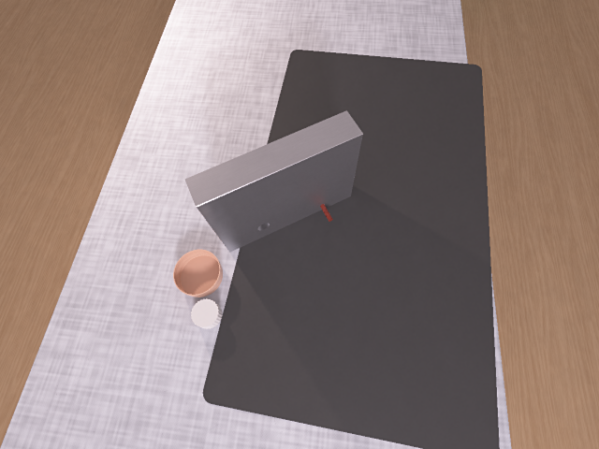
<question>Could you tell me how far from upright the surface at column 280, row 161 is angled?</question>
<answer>90°</answer>
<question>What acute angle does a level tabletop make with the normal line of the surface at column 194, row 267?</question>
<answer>90°</answer>
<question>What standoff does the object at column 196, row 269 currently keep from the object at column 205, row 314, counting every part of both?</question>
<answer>0.6 cm</answer>
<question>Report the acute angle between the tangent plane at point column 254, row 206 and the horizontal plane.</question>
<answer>90°</answer>
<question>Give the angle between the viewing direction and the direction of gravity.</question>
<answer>24°</answer>
